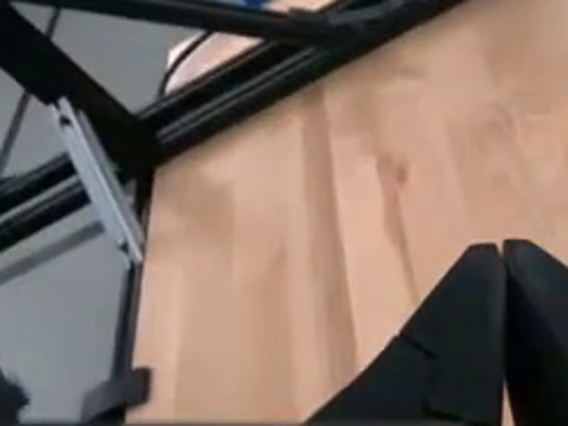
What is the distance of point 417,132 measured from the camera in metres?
0.545

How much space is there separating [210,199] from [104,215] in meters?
0.088

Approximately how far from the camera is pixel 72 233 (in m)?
0.805

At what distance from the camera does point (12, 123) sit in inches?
120.33

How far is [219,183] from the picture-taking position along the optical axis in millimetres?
657

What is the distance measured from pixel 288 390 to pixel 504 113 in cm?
23.3

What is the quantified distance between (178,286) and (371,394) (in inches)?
21.75

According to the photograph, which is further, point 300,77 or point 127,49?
point 127,49

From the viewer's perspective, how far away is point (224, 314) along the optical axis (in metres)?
0.558

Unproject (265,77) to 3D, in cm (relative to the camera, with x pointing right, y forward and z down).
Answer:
(-1.4, 67.0, -12.1)

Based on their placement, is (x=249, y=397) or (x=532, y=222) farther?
(x=249, y=397)

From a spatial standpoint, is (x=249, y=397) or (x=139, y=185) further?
(x=139, y=185)

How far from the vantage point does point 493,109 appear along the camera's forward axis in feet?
1.672

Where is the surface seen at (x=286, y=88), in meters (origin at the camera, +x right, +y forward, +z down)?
(0.004, 0.664, -0.110)

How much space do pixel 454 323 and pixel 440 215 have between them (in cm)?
41.8

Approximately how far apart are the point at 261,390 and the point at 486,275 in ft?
1.386

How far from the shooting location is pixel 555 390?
0.073m

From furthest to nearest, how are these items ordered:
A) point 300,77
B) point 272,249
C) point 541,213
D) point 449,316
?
point 300,77 → point 272,249 → point 541,213 → point 449,316

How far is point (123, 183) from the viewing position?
721mm

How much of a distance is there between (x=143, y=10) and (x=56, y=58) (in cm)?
9.2

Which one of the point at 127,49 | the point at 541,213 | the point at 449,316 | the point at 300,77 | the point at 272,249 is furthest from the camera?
the point at 127,49

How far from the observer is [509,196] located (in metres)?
0.459

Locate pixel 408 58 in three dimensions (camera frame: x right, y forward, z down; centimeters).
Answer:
(10.3, 60.1, -12.7)
